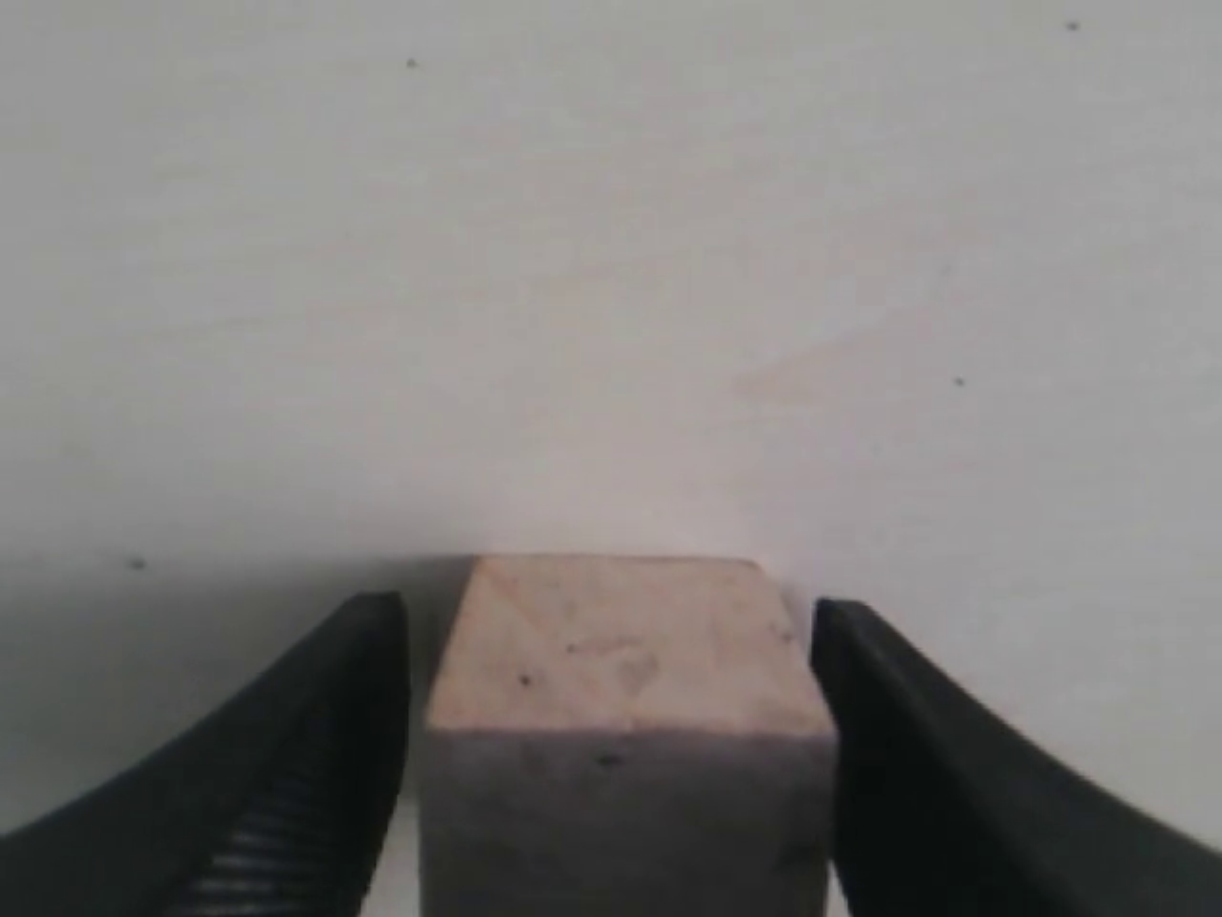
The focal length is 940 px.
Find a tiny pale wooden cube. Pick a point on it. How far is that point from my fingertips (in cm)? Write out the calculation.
Where the fingertips would meet: pixel (620, 666), depth ≈ 12.0 cm
Tiny pale wooden cube: pixel (631, 736), depth ≈ 8.8 cm
Ahead = object depth - fingertip depth = 8.8 - 12.0 = -3.2 cm
Right of the fingertips ≈ 0.1 cm
Down from the fingertips ≈ -0.2 cm
Straight-line distance = √(ahead² + right² + down²) = √((-3.2)² + 0.1² + (-0.2)²) = 3.2 cm
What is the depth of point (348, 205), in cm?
11.5
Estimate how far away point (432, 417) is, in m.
0.122
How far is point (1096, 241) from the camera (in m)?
0.116
